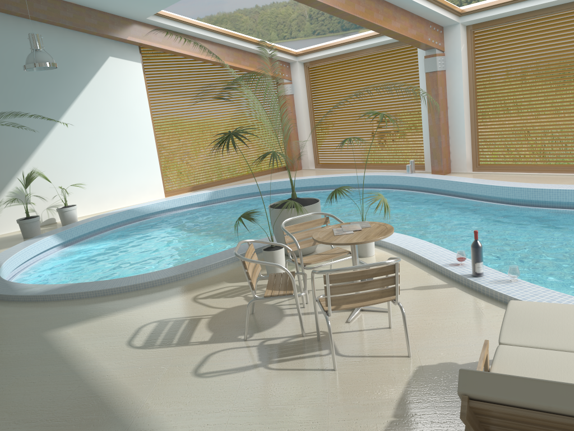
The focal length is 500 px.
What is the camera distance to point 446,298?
4430mm

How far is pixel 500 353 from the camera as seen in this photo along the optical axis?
103 inches

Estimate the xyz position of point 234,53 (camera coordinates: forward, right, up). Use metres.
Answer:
(12.94, -1.38, 4.21)

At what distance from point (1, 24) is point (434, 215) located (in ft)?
29.9

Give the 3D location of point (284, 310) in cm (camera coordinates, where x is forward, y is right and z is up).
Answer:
(463, -2, -88)

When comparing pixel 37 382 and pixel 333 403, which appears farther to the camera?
pixel 37 382

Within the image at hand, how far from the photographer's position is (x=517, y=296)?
13.5ft

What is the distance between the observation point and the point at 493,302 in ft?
13.9

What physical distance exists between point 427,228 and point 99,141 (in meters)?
7.58

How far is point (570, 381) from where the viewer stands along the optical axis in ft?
7.47

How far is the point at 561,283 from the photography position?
5074mm

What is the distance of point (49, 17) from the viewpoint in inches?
398

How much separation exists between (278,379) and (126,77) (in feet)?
32.4

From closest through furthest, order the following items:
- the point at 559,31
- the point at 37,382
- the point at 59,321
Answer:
the point at 37,382 → the point at 59,321 → the point at 559,31

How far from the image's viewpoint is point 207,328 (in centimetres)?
443

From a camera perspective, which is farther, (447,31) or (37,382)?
(447,31)

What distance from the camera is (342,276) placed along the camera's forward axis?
3.43 meters

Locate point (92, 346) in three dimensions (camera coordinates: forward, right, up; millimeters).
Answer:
(4359, -1708, -1148)

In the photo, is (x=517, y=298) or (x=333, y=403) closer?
(x=333, y=403)

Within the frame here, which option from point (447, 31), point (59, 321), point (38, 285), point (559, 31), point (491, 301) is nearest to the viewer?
point (491, 301)

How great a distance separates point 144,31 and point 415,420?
1085 cm

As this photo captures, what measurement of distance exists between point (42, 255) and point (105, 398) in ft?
21.0

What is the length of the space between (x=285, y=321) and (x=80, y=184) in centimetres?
829
